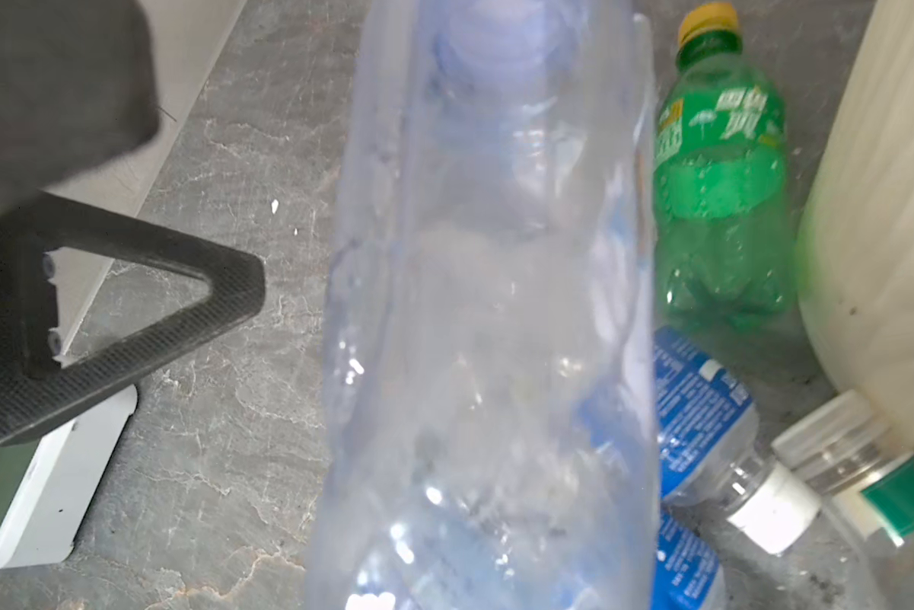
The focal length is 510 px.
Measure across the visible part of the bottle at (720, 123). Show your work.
Real size ~ 16.0 cm
Opposite edges: (718, 3), (725, 322)
Size in pixels = sqrt((725 - 718)**2 + (322 - 3)**2) = 319 px
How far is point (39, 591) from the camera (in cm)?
39.0
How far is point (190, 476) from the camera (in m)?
0.37
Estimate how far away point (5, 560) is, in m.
0.35
